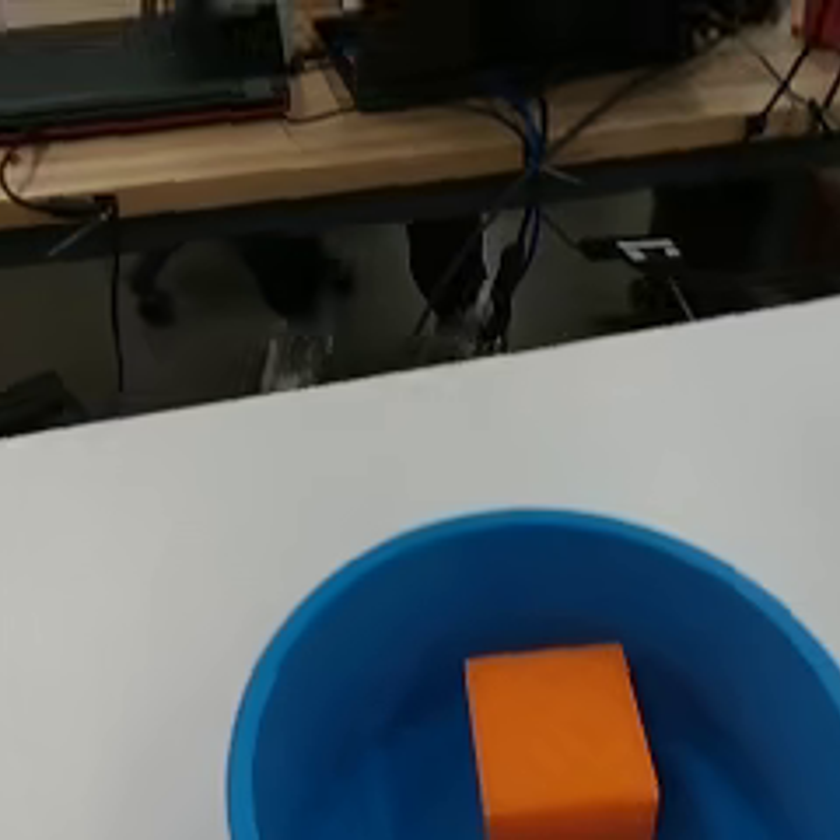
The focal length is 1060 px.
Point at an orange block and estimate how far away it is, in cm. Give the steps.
Position in the image: (561, 740)
Edges: (476, 754), (647, 739)
Size in the image = √((647 - 476)² + (754 - 739)²) = 172 px
Physical size ≈ 5.1 cm
Depth = focal length · physical size / size in the image = 1060 · 5.1 / 172 = 31.4 cm
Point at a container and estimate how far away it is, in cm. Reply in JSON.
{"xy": [365, 701], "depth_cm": 34.0}
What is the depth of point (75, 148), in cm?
103.2
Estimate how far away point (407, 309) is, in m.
2.07
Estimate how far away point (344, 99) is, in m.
1.09
